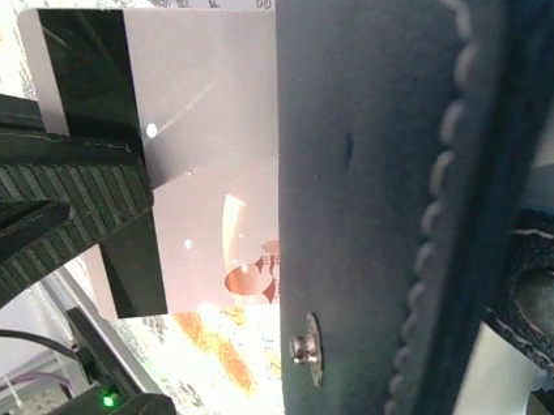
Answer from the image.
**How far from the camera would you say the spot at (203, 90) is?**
~107 mm

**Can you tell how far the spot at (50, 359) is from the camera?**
~772 mm

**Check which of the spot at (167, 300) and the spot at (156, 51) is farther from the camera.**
the spot at (167, 300)

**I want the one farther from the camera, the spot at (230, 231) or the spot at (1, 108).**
the spot at (230, 231)

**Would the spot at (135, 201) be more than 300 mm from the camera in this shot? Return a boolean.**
false

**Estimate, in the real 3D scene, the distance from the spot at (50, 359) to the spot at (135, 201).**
~737 mm

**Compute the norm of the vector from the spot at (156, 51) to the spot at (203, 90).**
~11 mm

